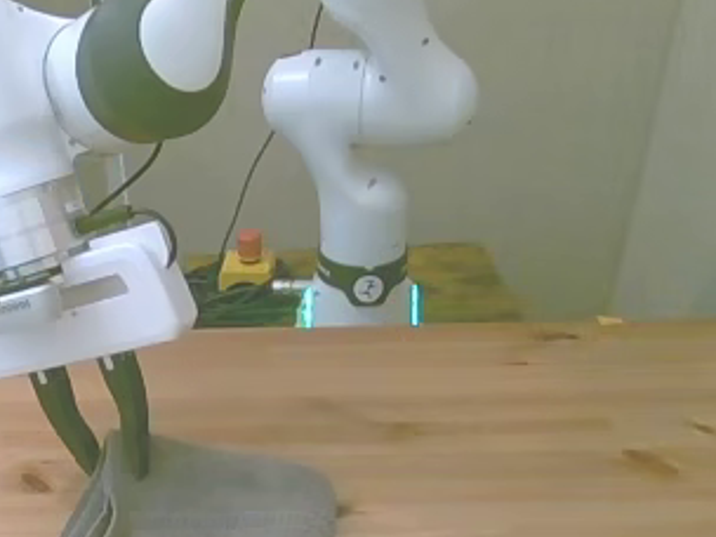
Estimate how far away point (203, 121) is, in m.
0.61
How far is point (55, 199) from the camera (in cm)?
62.7
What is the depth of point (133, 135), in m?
0.60
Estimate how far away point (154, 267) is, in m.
0.62
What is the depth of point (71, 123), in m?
0.64
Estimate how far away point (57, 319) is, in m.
0.66
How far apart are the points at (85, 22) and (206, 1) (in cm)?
7.8
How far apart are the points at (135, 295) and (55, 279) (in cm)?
6.0
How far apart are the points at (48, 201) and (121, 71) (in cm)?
10.3
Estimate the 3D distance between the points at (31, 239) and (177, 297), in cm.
10.5
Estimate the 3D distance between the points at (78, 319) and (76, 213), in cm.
7.3
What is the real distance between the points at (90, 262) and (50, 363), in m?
0.10
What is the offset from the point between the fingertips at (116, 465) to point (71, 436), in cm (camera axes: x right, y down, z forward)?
-3.3, -2.2, -0.8
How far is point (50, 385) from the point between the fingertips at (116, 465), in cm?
8.0
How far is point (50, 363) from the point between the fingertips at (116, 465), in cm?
9.2
